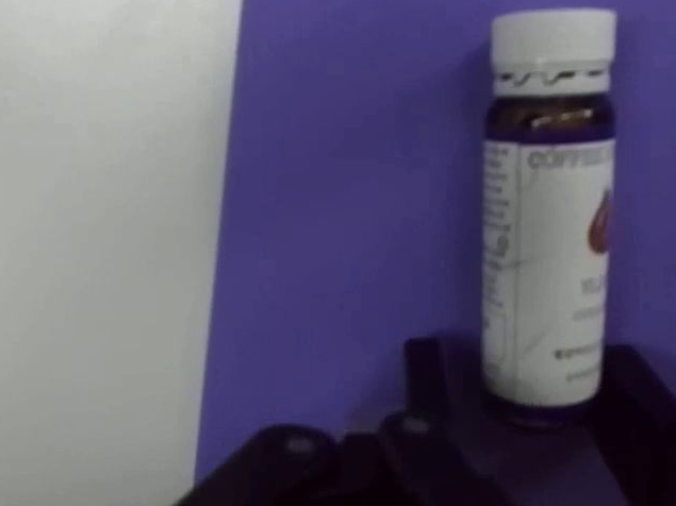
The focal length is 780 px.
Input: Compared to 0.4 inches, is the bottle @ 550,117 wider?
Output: Yes
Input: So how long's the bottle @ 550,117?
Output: Approximately 8 centimetres
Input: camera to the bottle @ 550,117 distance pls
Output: Approximately 14 centimetres
